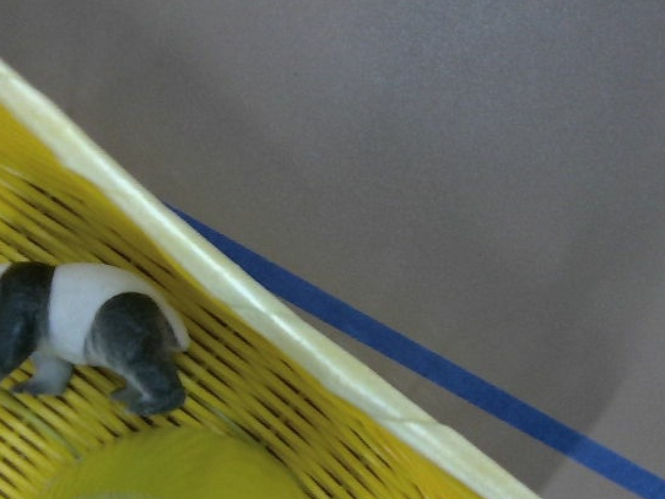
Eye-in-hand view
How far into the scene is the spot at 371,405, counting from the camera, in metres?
It's roughly 0.135 metres from the lens.
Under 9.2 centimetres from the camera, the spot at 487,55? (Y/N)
N.
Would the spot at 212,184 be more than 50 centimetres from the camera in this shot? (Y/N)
N.
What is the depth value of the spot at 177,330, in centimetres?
About 18.0 centimetres from the camera.
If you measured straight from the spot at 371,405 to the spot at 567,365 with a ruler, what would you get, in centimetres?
Best guess: 10.7 centimetres.
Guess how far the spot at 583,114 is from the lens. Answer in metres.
Roughly 0.204 metres.
